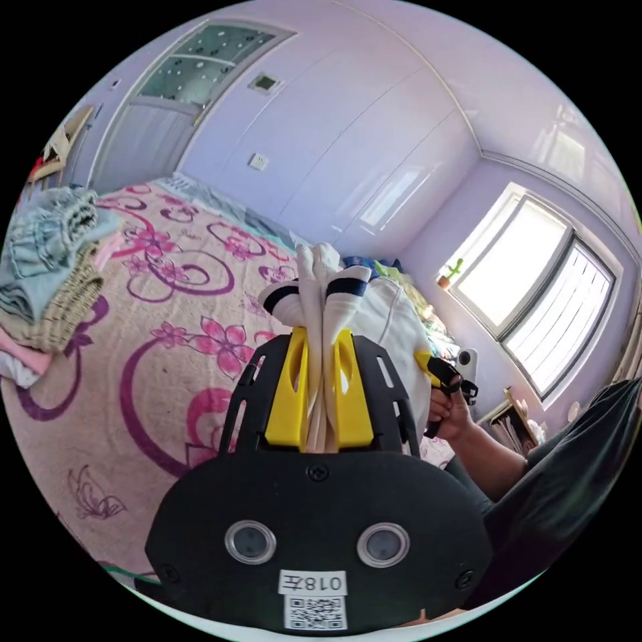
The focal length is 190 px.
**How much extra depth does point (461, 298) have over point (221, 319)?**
1121 millimeters.

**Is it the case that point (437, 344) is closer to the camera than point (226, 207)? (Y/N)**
N.

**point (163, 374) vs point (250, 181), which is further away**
Point (250, 181).

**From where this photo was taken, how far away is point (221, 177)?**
982 millimeters.

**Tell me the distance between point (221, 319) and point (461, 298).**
1883 millimeters.

